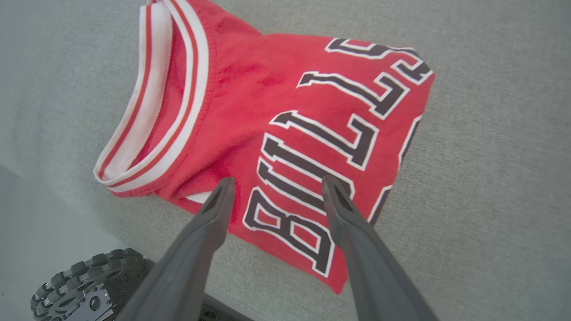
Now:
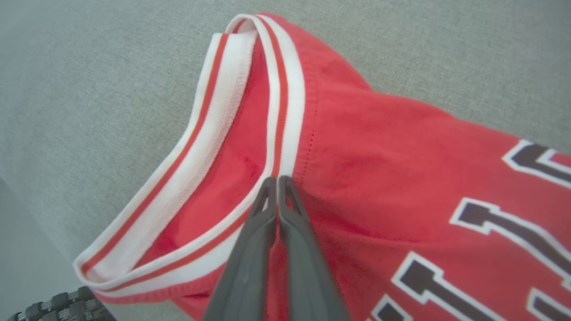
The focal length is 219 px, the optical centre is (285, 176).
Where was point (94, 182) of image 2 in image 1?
[88, 138]
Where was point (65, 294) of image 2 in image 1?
[81, 262]
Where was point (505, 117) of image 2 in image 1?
[352, 36]
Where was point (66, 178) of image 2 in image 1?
[66, 141]
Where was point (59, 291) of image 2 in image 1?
[75, 261]
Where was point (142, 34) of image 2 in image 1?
[102, 24]
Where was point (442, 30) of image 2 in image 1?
out of view
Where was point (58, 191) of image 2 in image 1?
[62, 153]
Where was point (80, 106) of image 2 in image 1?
[66, 87]
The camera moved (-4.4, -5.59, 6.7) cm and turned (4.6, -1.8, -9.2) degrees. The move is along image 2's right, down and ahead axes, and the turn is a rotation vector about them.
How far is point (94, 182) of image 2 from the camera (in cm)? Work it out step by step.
Same point in image 1: (88, 138)
Lens distortion: small
With the camera's turn undone = (88, 138) rotated by (-4.6, 1.8, 9.2) degrees = (110, 128)
Disparity in y = 128 − 182 = -54 px
Pixels from centre = 128 − 176 = -48 px
Depth = (focal length × move down − pixels from centre × move ahead) ÷ disparity = (219 × (-5.59) − (-48) × 6.7) ÷ (-54) = (-1224.21 − (-321.6)) ÷ (-54) = -902.61 ÷ (-54) = 16.7 cm
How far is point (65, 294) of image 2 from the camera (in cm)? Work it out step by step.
Same point in image 1: (81, 262)
Lens distortion: too large to triangulate
Estimated depth ≈ 32.8 cm
